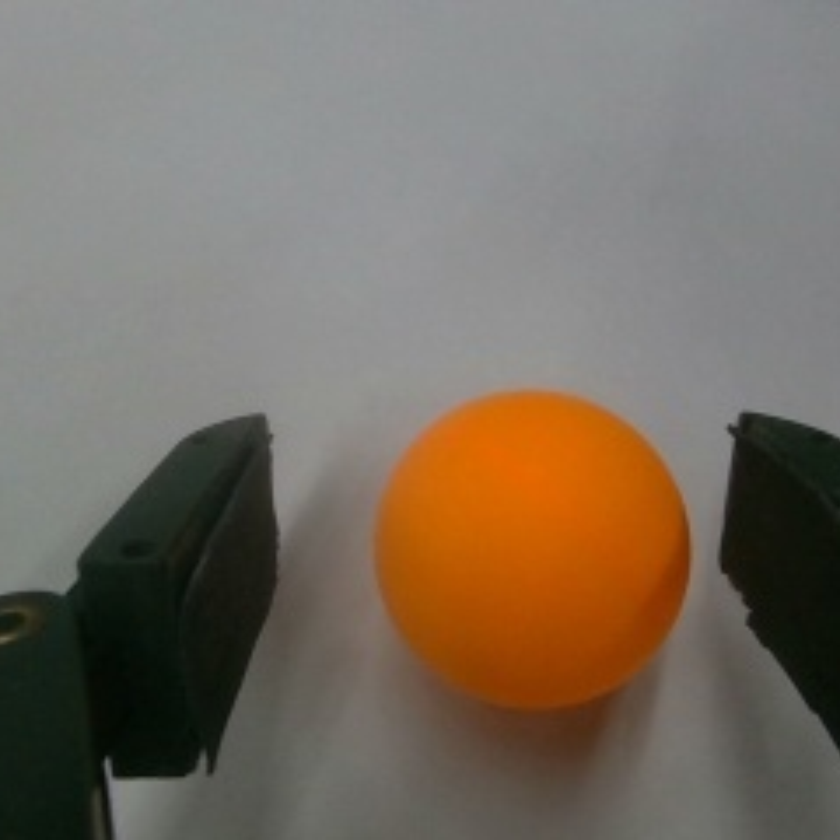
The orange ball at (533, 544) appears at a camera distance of 3.2 in.
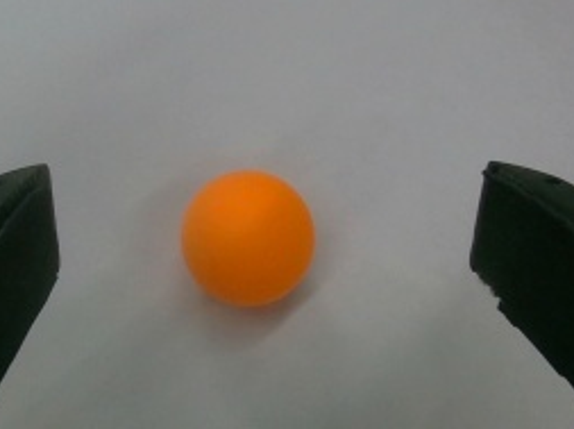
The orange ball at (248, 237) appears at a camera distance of 5.3 in.
